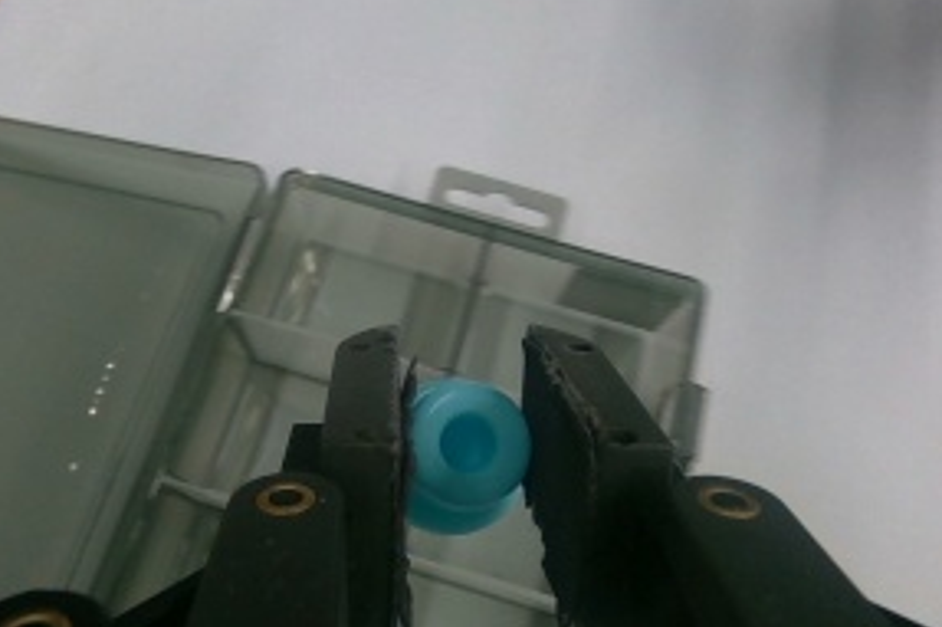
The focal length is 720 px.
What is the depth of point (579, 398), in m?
0.079
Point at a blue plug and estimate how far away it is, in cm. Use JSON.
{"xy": [471, 438], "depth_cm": 8.5}
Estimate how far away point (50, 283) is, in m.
0.245
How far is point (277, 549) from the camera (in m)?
0.062
